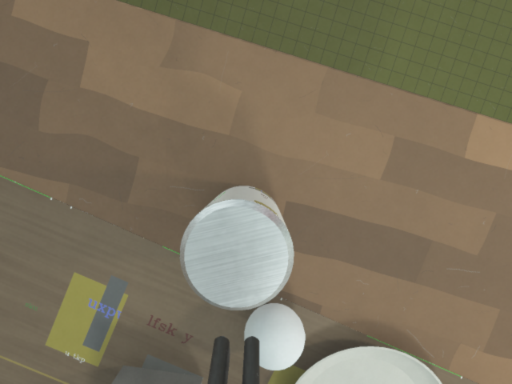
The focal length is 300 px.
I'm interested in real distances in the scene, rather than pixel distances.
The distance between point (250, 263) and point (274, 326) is 10.1cm.
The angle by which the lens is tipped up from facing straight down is 6°.
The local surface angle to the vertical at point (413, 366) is 54°.
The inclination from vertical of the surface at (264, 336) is 54°.
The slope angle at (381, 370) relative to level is 0°.
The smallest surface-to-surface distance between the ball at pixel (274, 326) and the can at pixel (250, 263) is 4.1cm.
